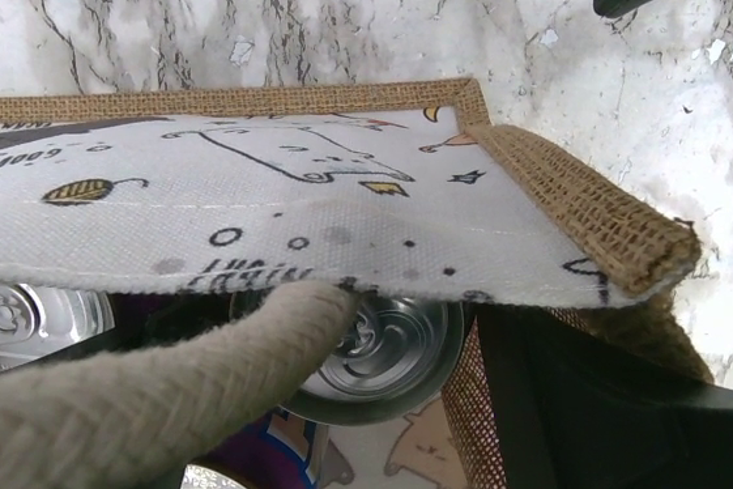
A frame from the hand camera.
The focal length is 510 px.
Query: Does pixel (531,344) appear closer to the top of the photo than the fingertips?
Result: No.
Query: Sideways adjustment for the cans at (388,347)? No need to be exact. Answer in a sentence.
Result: Measured left/right from the fingertips, the cans at (388,347) sits 1 centimeter to the right.
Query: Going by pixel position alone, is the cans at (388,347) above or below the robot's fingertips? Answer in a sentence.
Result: In the photo, the cans at (388,347) is below the robot's fingertips.
